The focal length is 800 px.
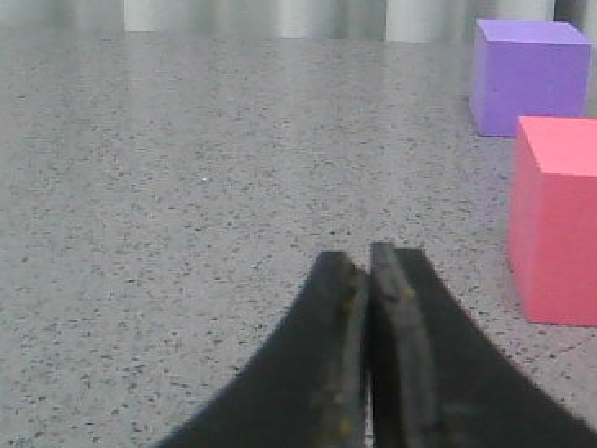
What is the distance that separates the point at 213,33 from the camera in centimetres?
72.4

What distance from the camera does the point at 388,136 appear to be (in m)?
0.476

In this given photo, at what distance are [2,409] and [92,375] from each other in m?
0.028

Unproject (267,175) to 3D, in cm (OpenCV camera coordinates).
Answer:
(-1.6, -2.5, 42.3)

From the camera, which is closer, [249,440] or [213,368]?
[249,440]

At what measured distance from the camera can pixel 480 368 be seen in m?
0.085

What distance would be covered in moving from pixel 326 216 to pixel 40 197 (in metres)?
0.138

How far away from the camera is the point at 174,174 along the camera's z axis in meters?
0.424

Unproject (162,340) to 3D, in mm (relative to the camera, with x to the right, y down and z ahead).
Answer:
(-47, 40, 292)

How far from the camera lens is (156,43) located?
0.672m

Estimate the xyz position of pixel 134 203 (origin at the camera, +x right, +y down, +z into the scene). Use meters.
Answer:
(-0.077, -0.010, 0.392)

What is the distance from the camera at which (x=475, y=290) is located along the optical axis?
0.320 meters

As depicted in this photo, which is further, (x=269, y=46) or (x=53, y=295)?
(x=269, y=46)

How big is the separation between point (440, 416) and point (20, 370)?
229 millimetres

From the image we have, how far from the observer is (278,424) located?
2.99 inches

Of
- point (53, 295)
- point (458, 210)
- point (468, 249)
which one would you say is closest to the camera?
point (53, 295)

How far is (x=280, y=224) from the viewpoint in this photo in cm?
37.1

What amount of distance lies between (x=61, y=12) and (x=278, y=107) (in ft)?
1.024

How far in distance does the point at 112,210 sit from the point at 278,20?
36.6cm

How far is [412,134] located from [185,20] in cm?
31.9

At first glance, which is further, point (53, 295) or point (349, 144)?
point (349, 144)

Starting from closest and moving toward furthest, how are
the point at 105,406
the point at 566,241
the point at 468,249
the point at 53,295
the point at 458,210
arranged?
the point at 105,406 → the point at 566,241 → the point at 53,295 → the point at 468,249 → the point at 458,210

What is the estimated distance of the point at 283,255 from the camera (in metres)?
0.346
